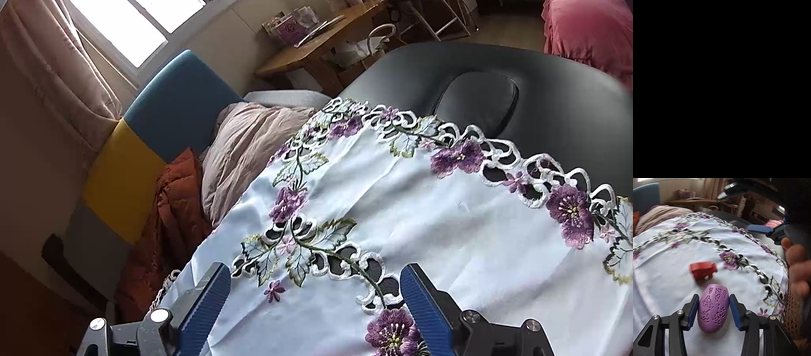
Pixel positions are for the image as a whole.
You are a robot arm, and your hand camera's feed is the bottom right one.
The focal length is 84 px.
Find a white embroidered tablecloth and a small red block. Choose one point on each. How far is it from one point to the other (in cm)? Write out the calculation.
White embroidered tablecloth: pixel (654, 282), depth ~ 13.4 cm
Small red block: pixel (702, 270), depth ~ 13.8 cm
Offset in the image plane ~ 10.1 cm
Depth offset = 13.8 - 13.4 = 0.4 cm
Distance = sqrt(offset in the image plane**2 + depth offset**2) = sqrt(10.1**2 + 0.4**2) = 10.1 cm
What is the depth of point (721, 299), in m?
0.101
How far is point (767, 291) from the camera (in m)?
0.160
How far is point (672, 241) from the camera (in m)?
0.212
